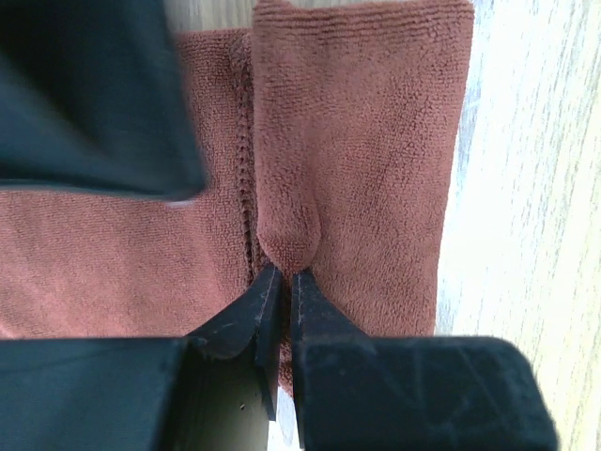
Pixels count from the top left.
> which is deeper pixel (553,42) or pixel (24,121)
pixel (553,42)
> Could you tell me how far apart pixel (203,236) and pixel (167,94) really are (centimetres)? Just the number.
9.5
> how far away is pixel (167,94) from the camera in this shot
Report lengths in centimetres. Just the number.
7.8
